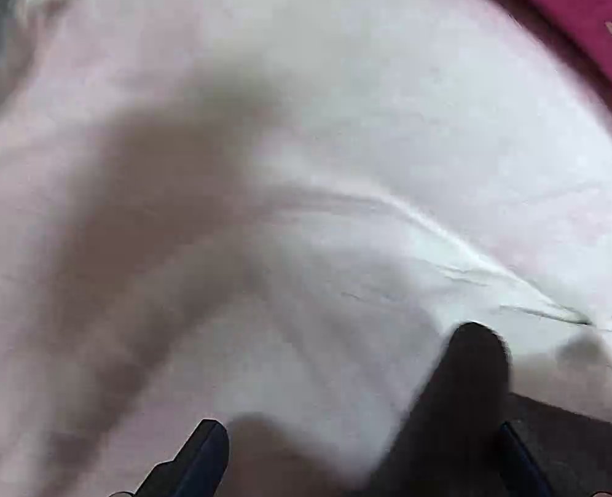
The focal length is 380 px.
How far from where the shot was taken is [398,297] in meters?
0.160

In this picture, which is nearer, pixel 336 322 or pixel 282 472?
pixel 282 472

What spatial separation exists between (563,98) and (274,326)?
179mm

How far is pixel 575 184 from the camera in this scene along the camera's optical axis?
0.161 meters

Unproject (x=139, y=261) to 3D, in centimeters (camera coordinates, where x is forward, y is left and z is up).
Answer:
(13.8, 6.5, -0.3)

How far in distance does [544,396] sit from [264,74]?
0.215 metres

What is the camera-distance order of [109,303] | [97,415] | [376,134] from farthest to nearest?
[376,134]
[109,303]
[97,415]

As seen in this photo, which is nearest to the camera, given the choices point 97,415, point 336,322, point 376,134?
point 97,415

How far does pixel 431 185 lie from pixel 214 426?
0.143m

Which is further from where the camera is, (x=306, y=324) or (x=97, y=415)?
(x=306, y=324)

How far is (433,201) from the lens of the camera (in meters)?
0.179

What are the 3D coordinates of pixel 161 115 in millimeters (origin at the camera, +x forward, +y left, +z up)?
(181, 77, 72)

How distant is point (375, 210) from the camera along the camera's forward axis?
7.21 inches

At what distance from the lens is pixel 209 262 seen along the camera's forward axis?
145 millimetres

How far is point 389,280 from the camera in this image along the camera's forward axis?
0.164 m

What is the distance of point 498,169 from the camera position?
0.545ft

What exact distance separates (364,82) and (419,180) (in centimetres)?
5.4

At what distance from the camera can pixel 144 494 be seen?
0.228 ft

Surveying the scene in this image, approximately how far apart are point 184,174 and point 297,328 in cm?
8.8

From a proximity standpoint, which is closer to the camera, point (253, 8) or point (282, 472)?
point (282, 472)

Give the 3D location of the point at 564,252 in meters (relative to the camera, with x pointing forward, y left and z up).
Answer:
(0.172, -0.139, 0.003)

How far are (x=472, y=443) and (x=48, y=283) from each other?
169 mm

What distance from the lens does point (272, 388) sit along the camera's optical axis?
12.6 centimetres
